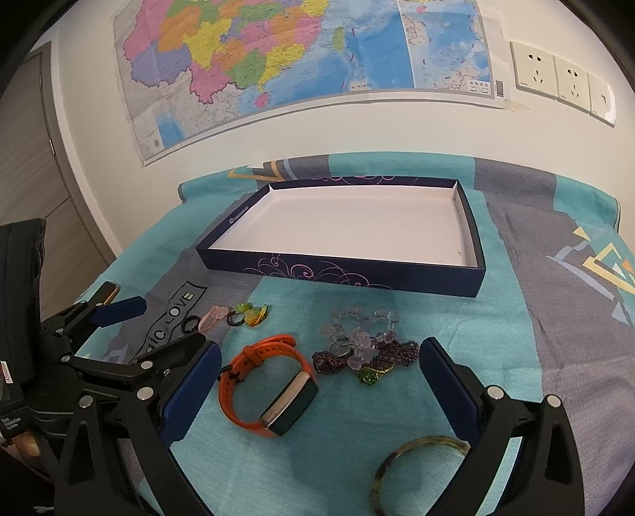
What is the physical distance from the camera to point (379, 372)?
0.141m

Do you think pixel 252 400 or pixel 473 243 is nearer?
pixel 252 400

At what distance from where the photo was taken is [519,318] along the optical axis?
14.4 cm

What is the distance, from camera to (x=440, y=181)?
11.16 inches

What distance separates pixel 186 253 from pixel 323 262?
0.238 metres

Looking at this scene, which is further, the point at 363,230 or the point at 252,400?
the point at 363,230

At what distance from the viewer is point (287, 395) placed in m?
0.126

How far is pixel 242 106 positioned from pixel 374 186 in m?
0.322

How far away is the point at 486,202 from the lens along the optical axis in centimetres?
26.7

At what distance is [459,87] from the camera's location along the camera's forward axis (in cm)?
24.4

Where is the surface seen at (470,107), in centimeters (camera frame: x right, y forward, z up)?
(24.0, 25.9, 26.4)

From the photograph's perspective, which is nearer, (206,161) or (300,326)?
(300,326)

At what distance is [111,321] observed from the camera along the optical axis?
151 mm

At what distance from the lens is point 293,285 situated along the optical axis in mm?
229

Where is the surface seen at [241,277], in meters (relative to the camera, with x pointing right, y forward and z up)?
(-0.084, 0.255, -0.003)

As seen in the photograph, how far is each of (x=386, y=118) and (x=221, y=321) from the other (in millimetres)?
382

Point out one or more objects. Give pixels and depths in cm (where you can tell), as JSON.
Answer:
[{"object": "black ring", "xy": [189, 325]}, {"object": "shallow dark blue box", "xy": [341, 273], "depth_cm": 20.6}, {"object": "orange watch", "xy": [270, 385], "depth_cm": 15.6}, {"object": "pink hair tie", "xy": [212, 317]}, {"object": "mottled bangle", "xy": [412, 468]}, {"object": "wall map", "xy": [277, 55]}]

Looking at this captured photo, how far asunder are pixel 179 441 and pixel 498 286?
28.7cm
